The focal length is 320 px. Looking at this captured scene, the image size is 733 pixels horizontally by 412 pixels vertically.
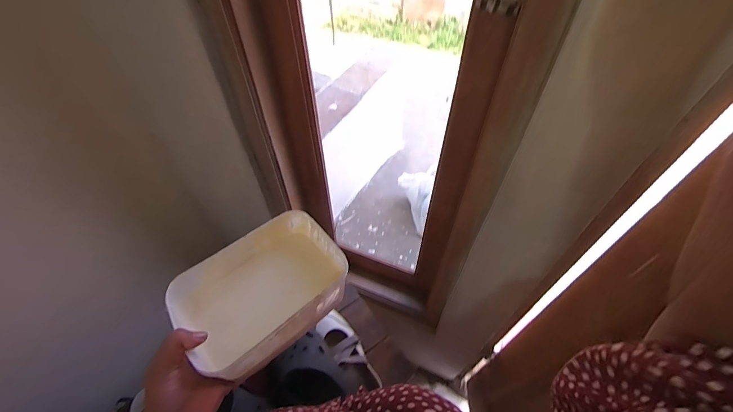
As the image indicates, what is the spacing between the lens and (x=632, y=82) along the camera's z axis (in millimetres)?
307

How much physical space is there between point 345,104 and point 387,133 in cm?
45.3

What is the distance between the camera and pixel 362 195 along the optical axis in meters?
1.636

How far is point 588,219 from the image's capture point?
44.3cm

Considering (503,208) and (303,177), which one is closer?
(503,208)

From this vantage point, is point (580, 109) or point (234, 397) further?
point (234, 397)

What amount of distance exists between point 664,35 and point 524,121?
137 mm

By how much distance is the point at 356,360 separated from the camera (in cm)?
66.3

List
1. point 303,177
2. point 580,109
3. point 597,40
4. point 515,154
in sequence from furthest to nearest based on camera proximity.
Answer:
point 303,177, point 515,154, point 580,109, point 597,40

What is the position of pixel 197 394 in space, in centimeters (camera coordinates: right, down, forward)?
(-17.5, 19.5, 33.5)

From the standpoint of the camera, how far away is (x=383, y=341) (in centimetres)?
73.5

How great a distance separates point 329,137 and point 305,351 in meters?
0.862

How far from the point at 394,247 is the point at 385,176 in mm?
466

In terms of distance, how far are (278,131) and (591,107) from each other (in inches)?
20.16

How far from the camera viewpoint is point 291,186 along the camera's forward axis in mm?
739

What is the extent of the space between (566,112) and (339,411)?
1.292 ft

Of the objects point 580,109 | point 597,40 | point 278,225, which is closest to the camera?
point 597,40

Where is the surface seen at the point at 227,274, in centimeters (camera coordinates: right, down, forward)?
(-18.5, 9.1, 43.2)

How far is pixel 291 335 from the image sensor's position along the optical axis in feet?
1.284

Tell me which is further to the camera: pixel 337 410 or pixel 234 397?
pixel 234 397

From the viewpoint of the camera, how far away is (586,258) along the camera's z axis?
0.520 metres

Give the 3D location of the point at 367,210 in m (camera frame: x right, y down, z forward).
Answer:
(0.007, 0.023, 1.568)

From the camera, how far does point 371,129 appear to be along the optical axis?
155.5cm
